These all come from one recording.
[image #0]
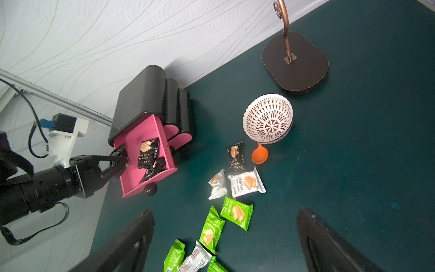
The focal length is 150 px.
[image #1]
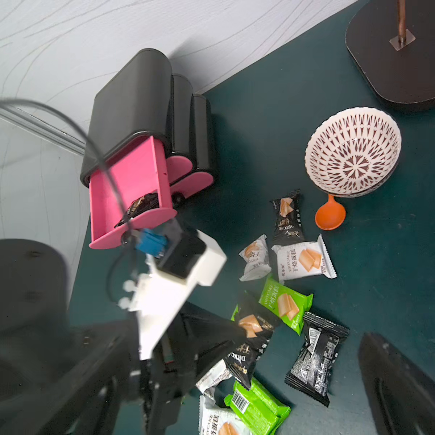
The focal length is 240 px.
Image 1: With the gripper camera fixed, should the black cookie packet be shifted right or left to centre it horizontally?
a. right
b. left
b
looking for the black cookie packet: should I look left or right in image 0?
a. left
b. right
a
